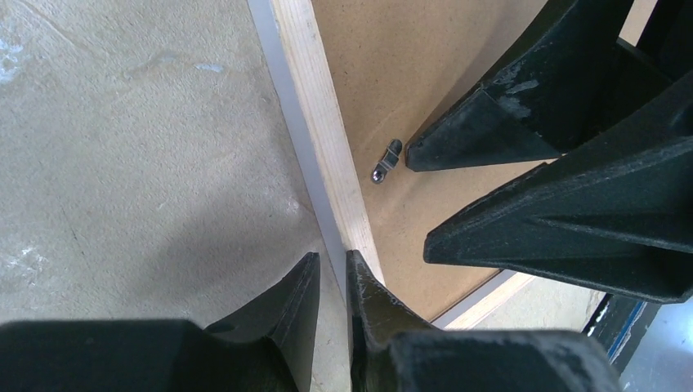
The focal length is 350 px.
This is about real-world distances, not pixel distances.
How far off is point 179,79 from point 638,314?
486mm

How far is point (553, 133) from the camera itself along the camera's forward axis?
0.496 ft

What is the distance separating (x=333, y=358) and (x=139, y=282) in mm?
103

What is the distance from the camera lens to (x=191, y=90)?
125mm

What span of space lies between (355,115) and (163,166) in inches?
3.04

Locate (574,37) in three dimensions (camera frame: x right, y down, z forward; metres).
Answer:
(0.082, -0.060, 0.127)

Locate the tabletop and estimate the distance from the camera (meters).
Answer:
(123, 163), 0.119 meters

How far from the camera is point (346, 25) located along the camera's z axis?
139mm

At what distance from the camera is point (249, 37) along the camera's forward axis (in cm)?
13.1

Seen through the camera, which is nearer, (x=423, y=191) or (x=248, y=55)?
(x=248, y=55)

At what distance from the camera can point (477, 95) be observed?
141mm

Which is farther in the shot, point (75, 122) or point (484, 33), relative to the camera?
point (484, 33)

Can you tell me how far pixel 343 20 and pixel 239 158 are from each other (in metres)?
0.069

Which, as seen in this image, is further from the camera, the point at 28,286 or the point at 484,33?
the point at 484,33

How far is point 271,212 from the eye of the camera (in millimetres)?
149

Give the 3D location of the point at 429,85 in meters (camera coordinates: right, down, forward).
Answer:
(0.037, -0.054, 0.166)

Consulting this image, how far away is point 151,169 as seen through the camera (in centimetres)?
12.3

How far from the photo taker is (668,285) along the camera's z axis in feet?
0.356
